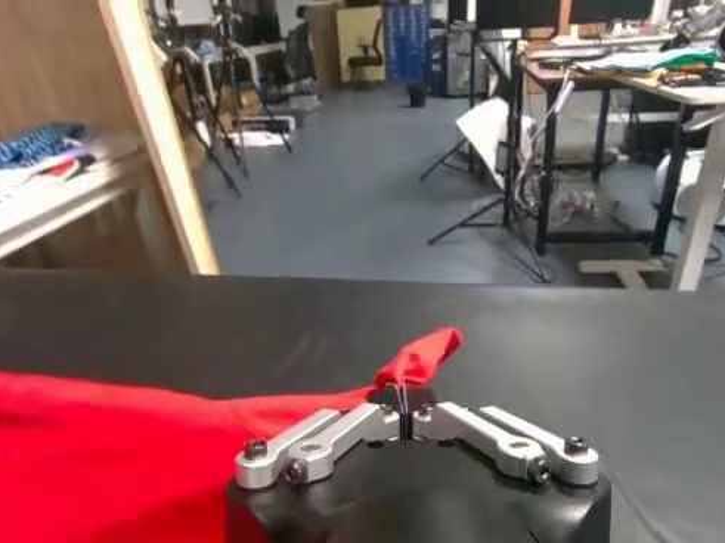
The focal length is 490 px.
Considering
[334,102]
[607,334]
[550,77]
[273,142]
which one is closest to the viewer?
[607,334]

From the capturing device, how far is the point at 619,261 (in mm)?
1977

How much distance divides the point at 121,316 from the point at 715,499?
47.0 cm

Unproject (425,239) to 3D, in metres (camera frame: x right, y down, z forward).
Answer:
(0.317, -0.157, 2.422)

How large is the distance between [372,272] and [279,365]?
181.8cm

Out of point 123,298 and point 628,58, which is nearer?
point 123,298

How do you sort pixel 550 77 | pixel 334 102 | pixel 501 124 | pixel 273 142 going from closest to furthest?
pixel 550 77 → pixel 501 124 → pixel 273 142 → pixel 334 102

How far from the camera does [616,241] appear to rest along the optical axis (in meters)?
2.153

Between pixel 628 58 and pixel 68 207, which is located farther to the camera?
pixel 628 58

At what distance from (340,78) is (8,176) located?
6.717m

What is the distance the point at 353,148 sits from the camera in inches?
161.26

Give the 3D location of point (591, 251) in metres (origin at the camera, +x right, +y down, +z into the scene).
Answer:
(1.003, -0.087, 2.096)

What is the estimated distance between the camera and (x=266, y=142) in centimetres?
446.6

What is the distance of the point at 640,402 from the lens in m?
0.303

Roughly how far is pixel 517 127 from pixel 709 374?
1925 millimetres

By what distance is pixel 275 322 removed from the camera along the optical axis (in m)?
0.427

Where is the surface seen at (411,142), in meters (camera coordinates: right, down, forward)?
(0.415, -1.090, 4.125)

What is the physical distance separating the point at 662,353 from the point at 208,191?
134.00 inches

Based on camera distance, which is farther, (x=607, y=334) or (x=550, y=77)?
(x=550, y=77)

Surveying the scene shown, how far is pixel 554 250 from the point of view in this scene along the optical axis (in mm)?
2145

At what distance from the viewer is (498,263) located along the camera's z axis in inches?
83.30

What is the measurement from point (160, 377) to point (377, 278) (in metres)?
1.778

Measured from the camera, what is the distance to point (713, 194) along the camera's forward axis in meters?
1.277
